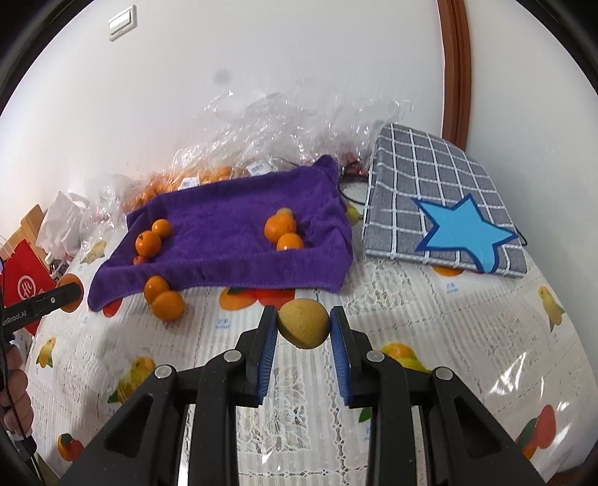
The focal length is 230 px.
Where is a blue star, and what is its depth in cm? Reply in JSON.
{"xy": [459, 227], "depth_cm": 25.3}
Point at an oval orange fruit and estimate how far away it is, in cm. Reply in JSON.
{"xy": [156, 286], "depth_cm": 22.5}
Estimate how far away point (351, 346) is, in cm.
7.7
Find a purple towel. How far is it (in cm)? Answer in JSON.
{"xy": [216, 243], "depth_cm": 30.4}
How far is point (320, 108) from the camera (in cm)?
32.6
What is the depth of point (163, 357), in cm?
18.6
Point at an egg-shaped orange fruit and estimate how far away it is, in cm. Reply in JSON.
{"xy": [289, 240], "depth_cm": 25.1}
